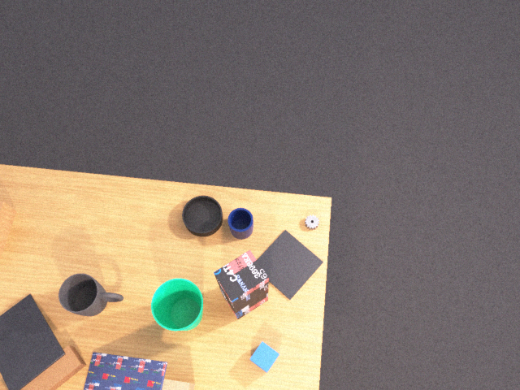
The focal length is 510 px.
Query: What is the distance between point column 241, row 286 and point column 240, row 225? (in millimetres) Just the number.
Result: 259
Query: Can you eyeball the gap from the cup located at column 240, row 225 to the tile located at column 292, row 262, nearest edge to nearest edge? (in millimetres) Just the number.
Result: 45
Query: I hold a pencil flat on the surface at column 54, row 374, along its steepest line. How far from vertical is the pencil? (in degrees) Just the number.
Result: 90
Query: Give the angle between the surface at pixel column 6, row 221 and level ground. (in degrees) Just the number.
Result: 90
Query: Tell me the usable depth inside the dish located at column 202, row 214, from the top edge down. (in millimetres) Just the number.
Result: 21
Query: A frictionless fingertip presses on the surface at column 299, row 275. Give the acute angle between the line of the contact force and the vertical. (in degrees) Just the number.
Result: 0
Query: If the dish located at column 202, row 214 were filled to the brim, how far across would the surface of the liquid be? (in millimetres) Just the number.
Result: 76
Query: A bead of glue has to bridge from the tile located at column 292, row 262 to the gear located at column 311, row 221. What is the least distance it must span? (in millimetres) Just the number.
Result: 33
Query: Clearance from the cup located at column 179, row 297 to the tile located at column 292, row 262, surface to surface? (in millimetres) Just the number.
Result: 125
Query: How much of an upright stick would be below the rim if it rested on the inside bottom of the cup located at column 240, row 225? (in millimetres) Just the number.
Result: 54
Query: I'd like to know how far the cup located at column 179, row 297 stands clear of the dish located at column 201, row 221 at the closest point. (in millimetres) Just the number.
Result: 122
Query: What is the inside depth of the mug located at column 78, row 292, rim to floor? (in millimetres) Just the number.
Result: 74
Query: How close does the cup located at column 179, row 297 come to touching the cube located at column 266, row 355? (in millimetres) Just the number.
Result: 116
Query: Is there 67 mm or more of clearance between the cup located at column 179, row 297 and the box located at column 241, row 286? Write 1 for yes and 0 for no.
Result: 0
